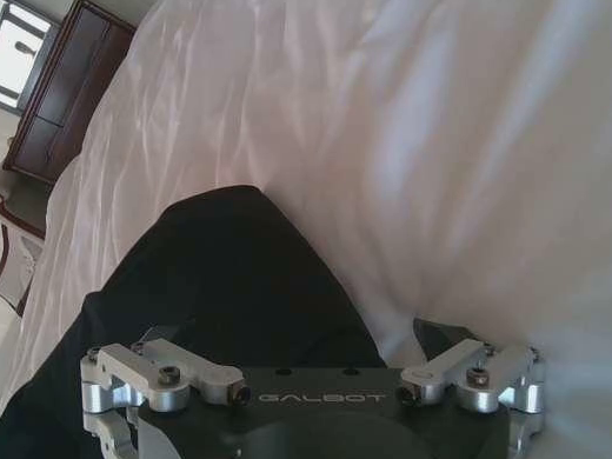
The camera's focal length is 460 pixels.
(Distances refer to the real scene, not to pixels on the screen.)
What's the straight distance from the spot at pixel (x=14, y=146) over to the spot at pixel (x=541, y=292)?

It comes to 323.2 cm.

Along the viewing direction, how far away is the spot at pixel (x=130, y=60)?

Looks like 130.6 cm.

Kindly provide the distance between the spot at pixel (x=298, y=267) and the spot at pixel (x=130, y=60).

About 128.3 cm apart.

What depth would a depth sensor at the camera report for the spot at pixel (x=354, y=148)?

26.5 cm from the camera.

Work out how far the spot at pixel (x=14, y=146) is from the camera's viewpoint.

Maybe 273.9 cm.

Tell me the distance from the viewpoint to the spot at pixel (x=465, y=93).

Looks like 21.9 cm.

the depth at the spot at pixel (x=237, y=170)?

Somewhere near 37.7 cm.

